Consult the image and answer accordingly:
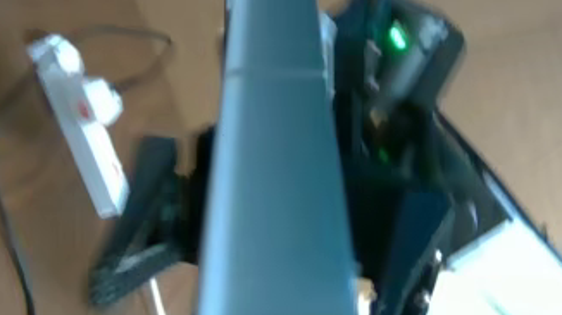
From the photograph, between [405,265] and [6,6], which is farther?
[6,6]

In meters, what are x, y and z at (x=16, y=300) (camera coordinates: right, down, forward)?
(-0.219, 0.118, 0.461)

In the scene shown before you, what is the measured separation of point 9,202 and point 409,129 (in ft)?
1.174

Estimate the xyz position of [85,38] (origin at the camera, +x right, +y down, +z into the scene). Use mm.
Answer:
(-268, -163, 746)

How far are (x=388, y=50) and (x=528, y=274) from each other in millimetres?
182

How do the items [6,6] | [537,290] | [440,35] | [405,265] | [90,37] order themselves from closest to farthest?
[405,265] → [440,35] → [537,290] → [6,6] → [90,37]

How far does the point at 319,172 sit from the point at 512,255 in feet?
1.047

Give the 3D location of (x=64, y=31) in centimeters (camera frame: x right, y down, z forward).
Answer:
(-27.5, -15.9, 68.9)

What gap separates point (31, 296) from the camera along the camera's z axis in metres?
0.480

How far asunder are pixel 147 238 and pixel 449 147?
0.638 feet

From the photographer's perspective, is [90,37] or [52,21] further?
[90,37]

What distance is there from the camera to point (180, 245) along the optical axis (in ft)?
0.858

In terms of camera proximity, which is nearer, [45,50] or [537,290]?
[537,290]

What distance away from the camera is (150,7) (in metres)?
1.010

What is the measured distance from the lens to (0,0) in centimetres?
56.6

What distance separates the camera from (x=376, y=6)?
11.19 inches

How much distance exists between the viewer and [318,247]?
67mm

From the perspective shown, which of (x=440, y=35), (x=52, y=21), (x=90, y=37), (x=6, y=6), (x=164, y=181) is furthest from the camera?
(x=90, y=37)

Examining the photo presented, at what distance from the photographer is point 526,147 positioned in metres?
1.008

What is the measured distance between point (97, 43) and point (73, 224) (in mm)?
311

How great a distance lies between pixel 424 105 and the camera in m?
0.315

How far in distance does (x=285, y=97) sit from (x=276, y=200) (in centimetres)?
2.1

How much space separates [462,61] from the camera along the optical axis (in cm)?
97.6
